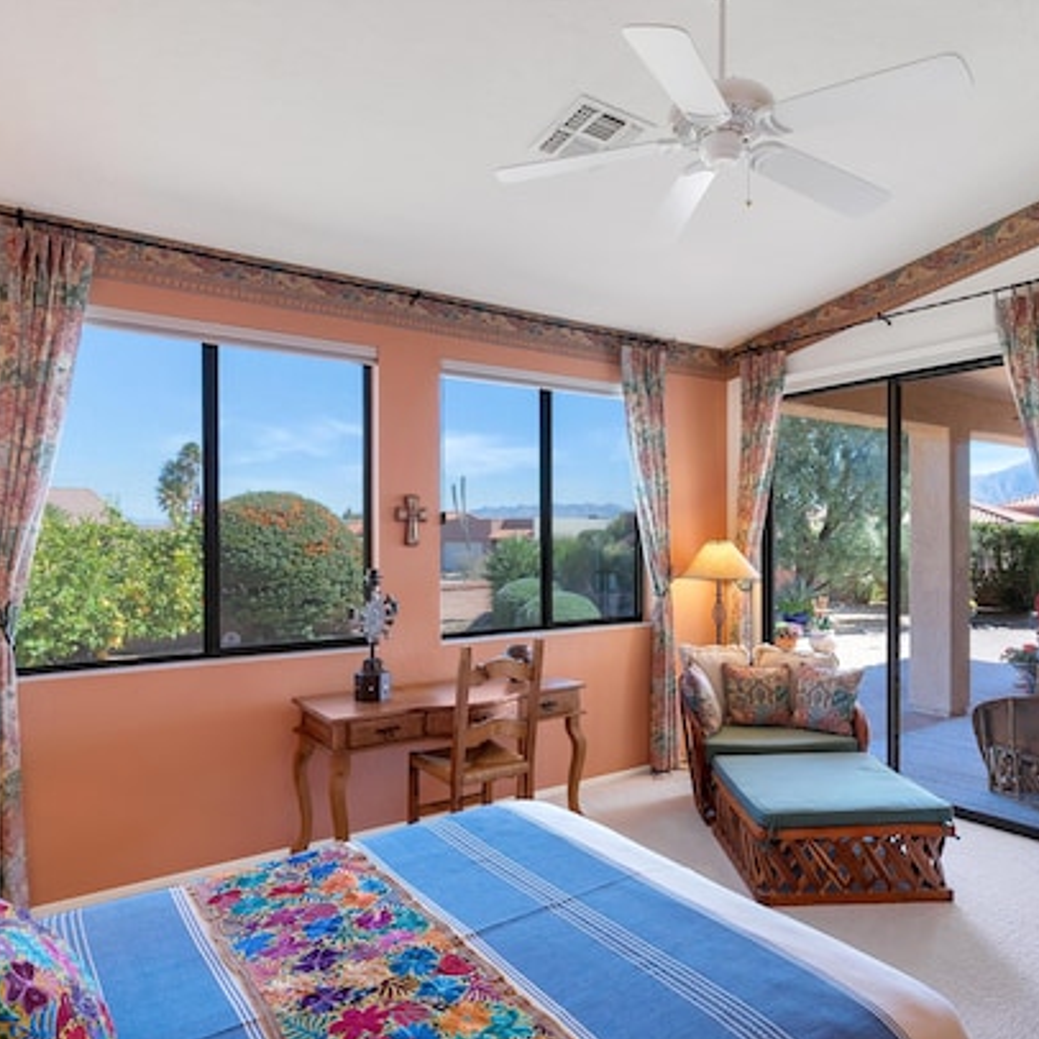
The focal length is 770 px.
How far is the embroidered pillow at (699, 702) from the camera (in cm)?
407.0
